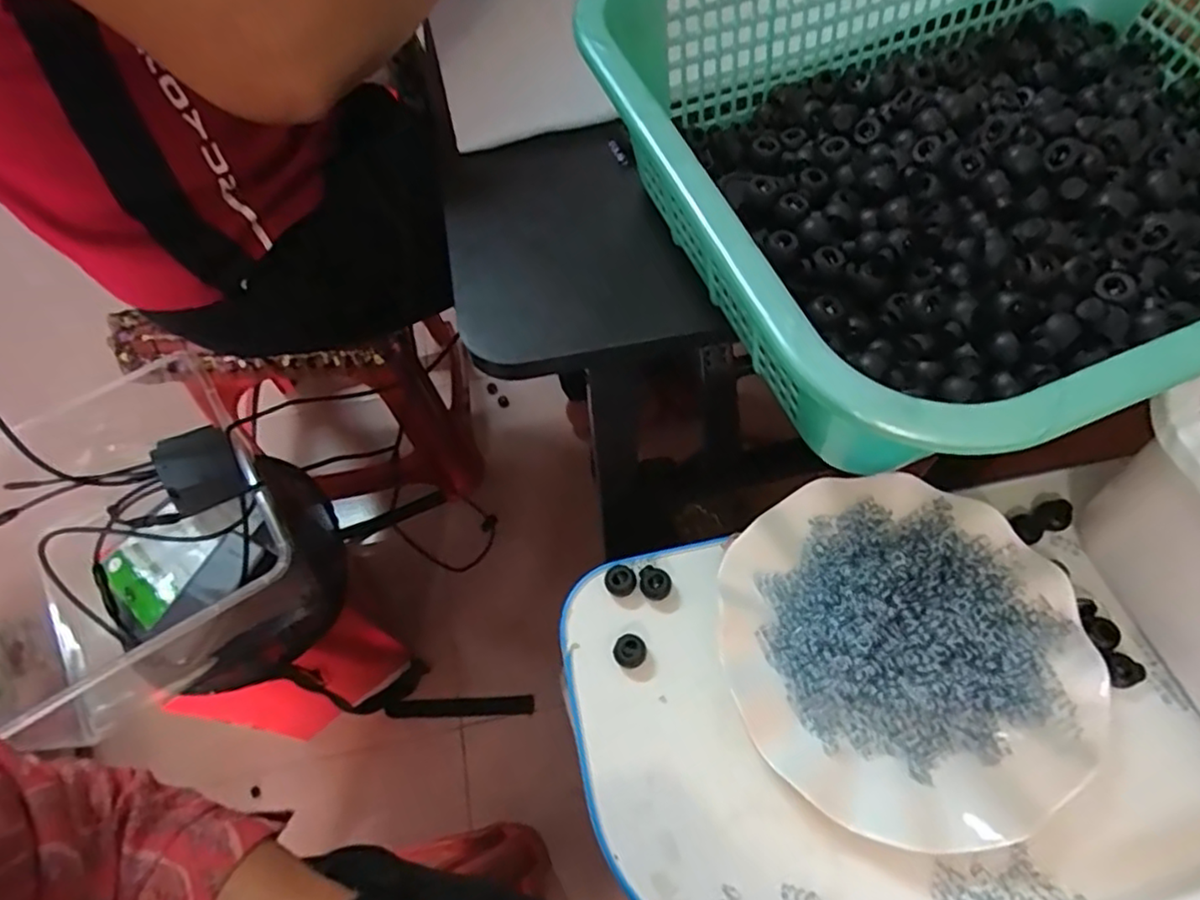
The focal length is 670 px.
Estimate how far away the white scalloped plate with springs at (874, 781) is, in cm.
34.5
